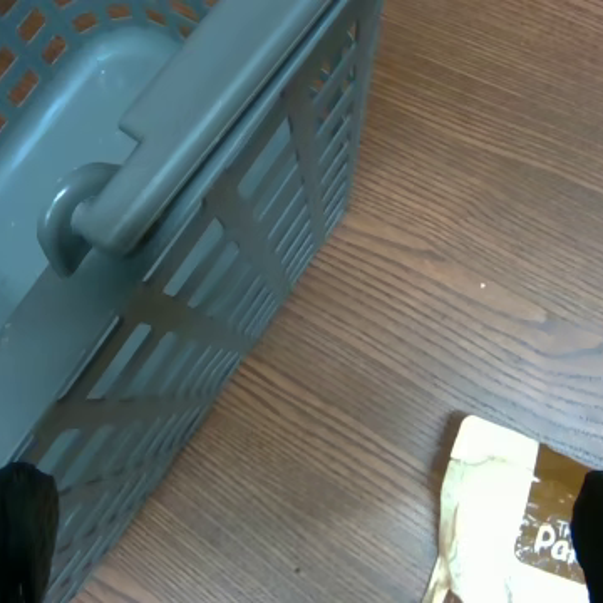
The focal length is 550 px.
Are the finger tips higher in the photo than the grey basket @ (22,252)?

No.

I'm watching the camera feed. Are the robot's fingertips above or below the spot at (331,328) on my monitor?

Below.

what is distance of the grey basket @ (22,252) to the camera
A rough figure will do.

15 in.

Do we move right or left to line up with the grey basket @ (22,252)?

Left.

